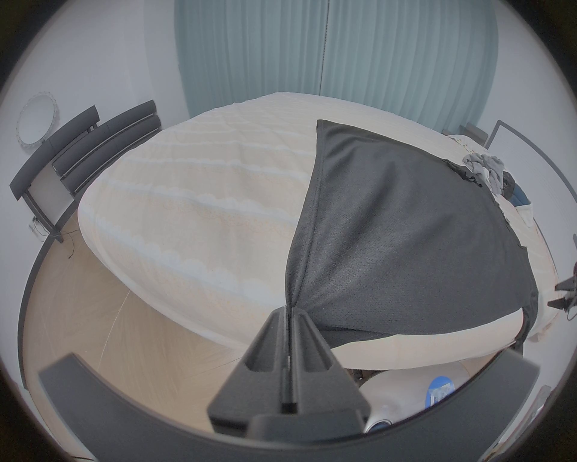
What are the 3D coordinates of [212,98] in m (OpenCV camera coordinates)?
(-0.884, -1.541, 1.367)

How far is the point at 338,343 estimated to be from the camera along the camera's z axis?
3.46 inches

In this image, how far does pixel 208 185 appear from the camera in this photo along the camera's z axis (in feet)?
0.579

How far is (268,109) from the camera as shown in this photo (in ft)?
1.486

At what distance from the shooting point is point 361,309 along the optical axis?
9.3 centimetres

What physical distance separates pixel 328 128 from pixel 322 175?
0.202 meters

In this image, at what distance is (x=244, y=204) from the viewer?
0.518 ft

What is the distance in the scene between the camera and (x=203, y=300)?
10.6 centimetres

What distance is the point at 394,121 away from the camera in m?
0.596

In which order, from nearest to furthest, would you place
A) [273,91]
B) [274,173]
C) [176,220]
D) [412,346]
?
[412,346]
[176,220]
[274,173]
[273,91]

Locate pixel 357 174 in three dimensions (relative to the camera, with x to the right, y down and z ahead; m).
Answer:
(0.094, -0.076, 0.193)

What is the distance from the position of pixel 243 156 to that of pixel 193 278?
188mm

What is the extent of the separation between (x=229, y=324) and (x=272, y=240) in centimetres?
7.7

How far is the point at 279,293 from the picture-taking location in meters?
0.108

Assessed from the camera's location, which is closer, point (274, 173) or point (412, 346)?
point (412, 346)

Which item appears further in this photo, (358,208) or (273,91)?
(273,91)

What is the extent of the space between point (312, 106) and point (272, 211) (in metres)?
0.634

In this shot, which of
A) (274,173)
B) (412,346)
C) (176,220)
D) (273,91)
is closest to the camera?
(412,346)

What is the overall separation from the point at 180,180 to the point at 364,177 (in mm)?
246

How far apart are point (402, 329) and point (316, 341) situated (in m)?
0.077

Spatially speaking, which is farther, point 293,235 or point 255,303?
point 293,235

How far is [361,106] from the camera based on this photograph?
767 millimetres

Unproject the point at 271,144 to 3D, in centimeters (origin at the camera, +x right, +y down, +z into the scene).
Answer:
(-2.8, -15.1, 25.2)
